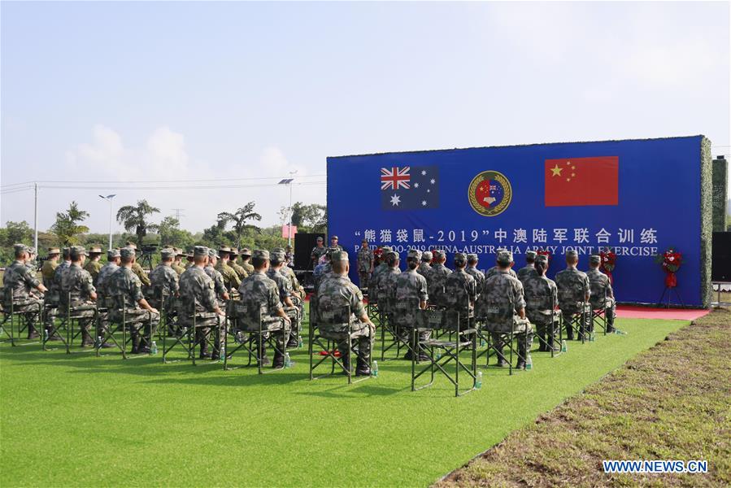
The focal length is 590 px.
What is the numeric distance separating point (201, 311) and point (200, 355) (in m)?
0.70

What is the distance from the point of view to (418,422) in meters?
5.40

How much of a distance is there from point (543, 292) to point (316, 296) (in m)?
3.82

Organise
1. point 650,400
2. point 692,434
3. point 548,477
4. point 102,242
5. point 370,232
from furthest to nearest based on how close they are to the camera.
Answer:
point 102,242 → point 370,232 → point 650,400 → point 692,434 → point 548,477

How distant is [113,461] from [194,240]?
58.0m

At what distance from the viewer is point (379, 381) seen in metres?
7.26

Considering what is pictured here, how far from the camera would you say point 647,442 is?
16.2 ft

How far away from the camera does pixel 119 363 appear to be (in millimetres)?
8312

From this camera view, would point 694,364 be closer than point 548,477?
No

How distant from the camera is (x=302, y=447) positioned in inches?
184

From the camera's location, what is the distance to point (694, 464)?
4.47 m

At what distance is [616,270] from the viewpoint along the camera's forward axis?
1684 cm

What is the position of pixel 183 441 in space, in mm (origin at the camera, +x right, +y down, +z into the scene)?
(-1500, 1624, 4828)

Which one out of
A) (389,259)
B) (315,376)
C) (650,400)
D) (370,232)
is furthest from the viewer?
(370,232)

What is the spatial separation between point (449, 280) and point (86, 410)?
19.0 feet

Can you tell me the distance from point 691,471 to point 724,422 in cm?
147

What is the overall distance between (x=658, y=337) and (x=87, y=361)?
9.75 metres

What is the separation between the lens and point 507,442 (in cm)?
484

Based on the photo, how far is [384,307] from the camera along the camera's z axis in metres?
10.2

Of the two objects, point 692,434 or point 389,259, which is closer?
point 692,434

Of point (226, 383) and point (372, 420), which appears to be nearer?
point (372, 420)

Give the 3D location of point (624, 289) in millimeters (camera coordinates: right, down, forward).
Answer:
(7435, 1298, 16859)

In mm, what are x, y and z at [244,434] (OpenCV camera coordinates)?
(-1035, 1628, 5008)
